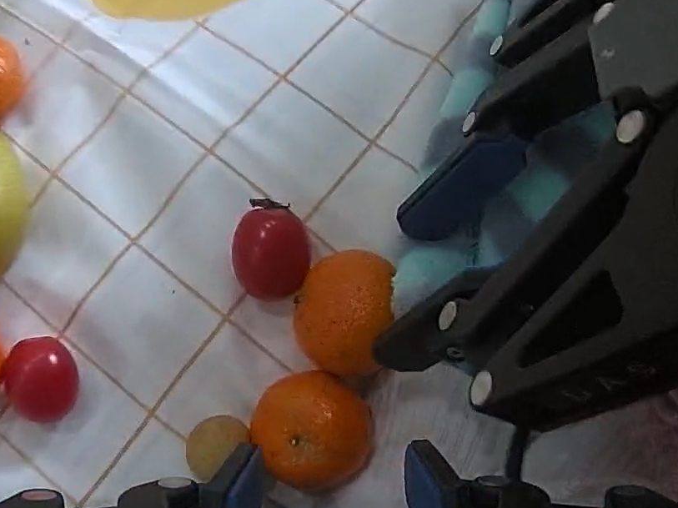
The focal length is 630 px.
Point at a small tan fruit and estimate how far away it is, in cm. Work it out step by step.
Position in the image: (207, 442)
Edges: (188, 466), (238, 419)
Size in the image = √((238 − 188)² + (466 − 419)²) = 69 px
Real size ≈ 2.6 cm
Distance = focal length × real size / size in the image = 630 × 2.6 / 69 = 23.7 cm
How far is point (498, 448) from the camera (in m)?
0.207
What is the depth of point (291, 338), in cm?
24.5
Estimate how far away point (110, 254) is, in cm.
24.1
